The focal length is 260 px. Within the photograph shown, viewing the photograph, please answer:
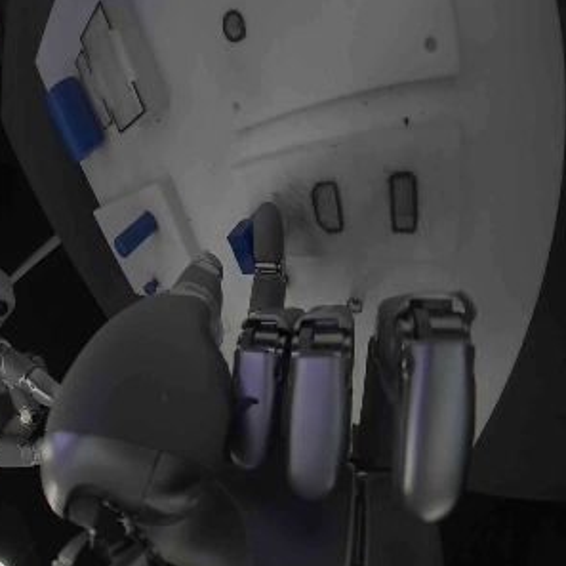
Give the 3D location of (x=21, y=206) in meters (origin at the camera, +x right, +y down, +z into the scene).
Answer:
(-1.223, -0.307, 0.791)

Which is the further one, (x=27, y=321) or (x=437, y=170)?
(x=27, y=321)

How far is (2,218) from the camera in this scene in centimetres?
71.3

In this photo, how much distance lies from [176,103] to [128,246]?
9.4 cm

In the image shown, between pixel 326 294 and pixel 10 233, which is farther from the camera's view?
pixel 10 233

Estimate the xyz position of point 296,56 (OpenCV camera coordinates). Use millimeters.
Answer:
(10, -76, 95)

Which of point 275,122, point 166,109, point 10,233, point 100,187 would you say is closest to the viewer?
point 275,122

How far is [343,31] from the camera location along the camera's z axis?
3.28 inches

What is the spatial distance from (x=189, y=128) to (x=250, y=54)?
0.07 meters

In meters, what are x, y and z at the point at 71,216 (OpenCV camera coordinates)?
(-0.348, -0.093, 0.330)

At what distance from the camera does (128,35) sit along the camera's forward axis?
0.356 ft

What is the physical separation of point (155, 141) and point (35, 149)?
0.34m

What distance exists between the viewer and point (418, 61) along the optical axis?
0.08 metres

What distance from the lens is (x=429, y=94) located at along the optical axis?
89 mm

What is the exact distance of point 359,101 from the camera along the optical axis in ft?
0.34

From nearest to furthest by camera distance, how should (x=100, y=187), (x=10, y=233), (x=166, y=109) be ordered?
(x=166, y=109)
(x=100, y=187)
(x=10, y=233)

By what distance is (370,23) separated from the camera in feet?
0.26

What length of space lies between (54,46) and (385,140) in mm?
287

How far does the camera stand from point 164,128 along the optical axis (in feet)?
0.51

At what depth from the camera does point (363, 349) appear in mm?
184

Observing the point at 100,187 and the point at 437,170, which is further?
the point at 100,187

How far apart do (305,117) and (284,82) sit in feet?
0.06
